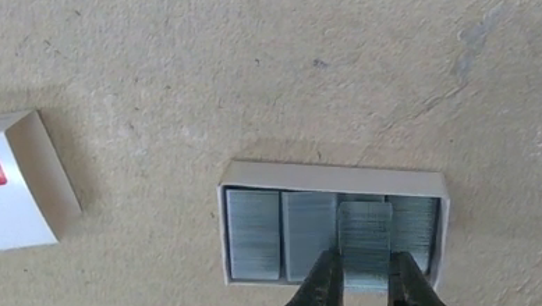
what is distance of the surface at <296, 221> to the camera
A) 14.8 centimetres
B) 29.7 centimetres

A

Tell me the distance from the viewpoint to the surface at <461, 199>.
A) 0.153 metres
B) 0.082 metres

A

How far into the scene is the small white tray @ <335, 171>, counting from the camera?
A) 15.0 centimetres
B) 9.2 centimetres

A

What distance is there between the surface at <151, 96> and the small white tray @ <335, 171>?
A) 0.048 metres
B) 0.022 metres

A

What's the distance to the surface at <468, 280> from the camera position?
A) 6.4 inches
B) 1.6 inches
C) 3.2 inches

A

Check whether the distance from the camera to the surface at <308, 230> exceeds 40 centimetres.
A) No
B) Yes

A

